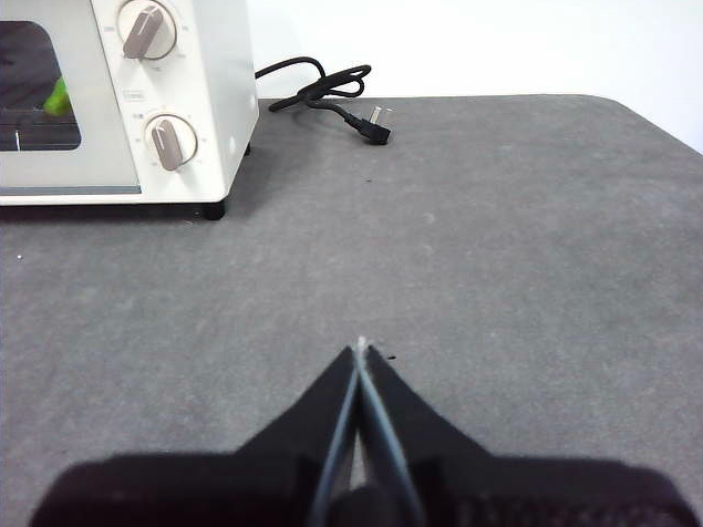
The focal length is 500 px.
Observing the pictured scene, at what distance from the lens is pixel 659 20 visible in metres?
0.678

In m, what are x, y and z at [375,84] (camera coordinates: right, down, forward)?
(0.035, -0.259, 0.722)

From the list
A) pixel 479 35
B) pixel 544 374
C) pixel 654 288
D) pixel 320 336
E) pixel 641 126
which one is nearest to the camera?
pixel 544 374

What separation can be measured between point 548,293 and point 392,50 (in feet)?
1.568

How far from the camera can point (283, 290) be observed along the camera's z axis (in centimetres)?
35.0

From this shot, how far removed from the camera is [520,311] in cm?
33.1

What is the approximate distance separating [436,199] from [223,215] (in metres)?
0.195

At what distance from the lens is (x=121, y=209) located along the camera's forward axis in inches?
17.56

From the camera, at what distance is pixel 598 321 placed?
12.66 inches

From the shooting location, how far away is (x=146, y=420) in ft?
0.850

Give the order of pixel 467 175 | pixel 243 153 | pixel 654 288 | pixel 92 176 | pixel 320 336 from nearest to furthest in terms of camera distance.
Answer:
pixel 320 336, pixel 654 288, pixel 92 176, pixel 243 153, pixel 467 175

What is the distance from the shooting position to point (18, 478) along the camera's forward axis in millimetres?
232

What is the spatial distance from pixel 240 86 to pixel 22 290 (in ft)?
0.829

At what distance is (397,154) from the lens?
1.837ft

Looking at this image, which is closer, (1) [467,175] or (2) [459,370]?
(2) [459,370]

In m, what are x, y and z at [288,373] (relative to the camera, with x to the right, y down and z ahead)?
(-0.036, 0.063, 0.286)

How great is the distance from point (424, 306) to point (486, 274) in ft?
0.205

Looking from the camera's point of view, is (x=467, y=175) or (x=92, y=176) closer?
(x=92, y=176)

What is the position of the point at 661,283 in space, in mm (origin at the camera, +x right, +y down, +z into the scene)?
(222, 15, 356)

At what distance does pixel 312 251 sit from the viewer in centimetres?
39.2

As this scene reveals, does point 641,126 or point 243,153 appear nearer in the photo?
point 243,153

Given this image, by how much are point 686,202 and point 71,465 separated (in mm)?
518

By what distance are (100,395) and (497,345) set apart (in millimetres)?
227
